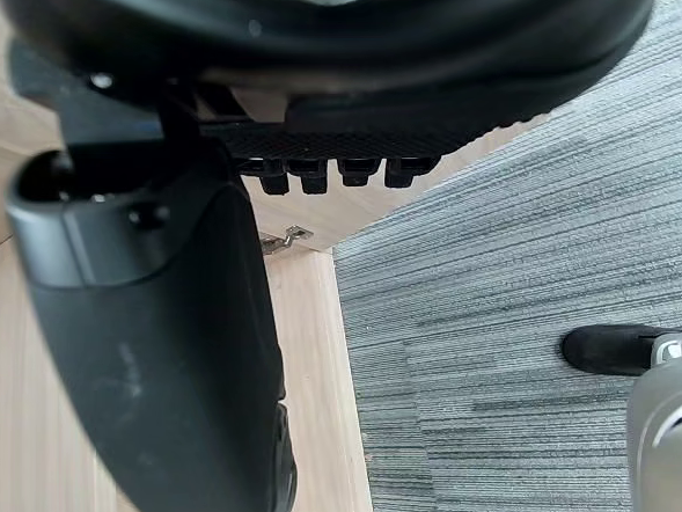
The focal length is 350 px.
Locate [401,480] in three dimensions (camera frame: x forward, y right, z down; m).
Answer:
(0.613, 0.106, 0.398)

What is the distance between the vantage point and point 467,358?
58.5 centimetres

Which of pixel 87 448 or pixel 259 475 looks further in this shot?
pixel 87 448

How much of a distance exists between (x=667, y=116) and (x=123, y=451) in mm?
700

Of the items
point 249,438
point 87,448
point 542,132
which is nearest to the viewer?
point 249,438

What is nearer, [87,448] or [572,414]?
[87,448]

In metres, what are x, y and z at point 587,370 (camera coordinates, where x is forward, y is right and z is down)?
(0.494, 0.352, 0.163)

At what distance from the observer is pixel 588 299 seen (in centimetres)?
50.9

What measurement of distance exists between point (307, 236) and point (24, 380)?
0.417m

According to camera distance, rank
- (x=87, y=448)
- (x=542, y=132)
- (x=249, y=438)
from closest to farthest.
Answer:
(x=249, y=438)
(x=87, y=448)
(x=542, y=132)

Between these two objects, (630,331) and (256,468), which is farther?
(630,331)

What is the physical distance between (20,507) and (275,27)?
472 mm

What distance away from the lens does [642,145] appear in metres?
0.503

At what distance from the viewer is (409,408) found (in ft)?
2.045

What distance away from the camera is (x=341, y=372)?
0.671 m

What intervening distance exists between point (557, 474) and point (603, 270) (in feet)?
0.998

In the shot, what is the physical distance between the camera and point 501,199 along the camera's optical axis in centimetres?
59.1

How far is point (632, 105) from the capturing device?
1.688 ft

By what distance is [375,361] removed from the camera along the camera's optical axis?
668 mm

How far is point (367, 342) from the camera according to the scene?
683mm

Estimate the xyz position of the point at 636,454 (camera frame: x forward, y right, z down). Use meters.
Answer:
(0.194, 0.169, 0.113)

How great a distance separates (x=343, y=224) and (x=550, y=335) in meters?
0.376

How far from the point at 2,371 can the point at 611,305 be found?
755mm
